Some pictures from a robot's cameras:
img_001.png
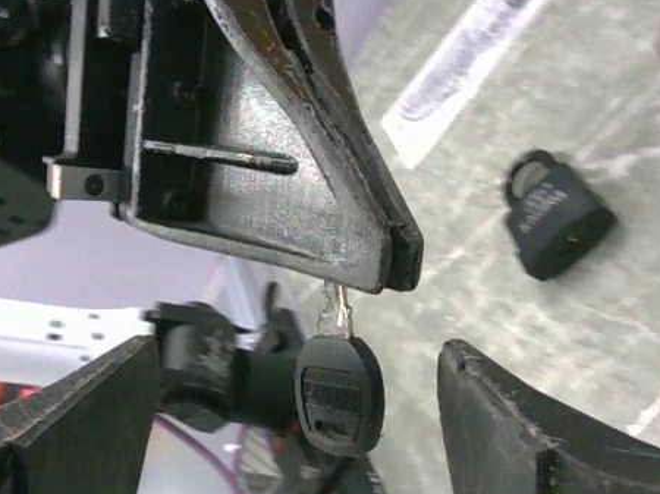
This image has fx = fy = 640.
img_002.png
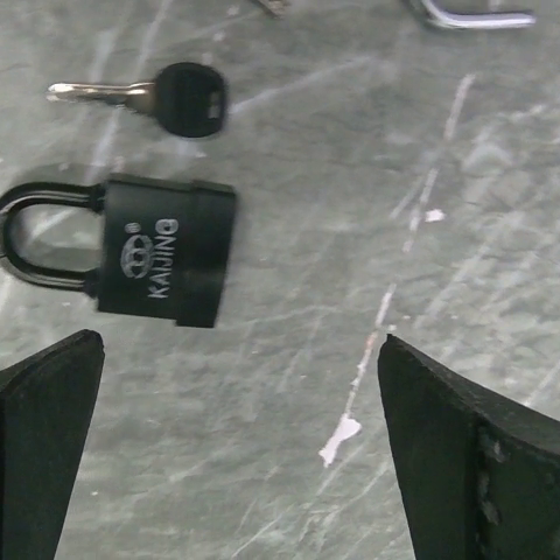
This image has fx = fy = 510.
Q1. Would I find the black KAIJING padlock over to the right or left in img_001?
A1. right

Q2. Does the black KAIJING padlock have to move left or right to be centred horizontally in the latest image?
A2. right

